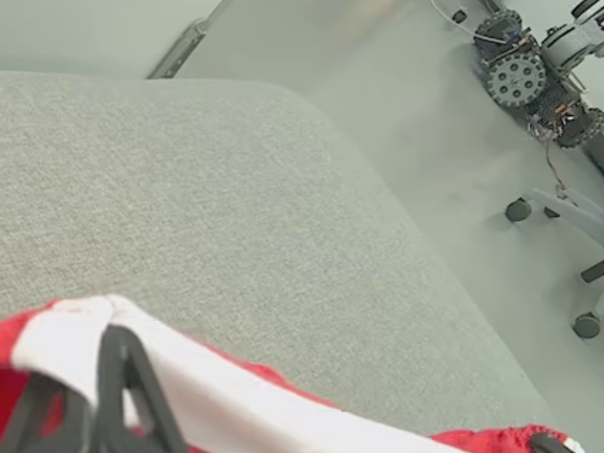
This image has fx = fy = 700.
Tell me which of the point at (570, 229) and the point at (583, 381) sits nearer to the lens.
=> The point at (583, 381), I think.
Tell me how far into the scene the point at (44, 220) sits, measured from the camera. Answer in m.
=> 0.30 meters or so.
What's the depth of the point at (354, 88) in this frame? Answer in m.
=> About 2.02 meters from the camera.
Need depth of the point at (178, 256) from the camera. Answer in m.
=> 0.35 meters or so.
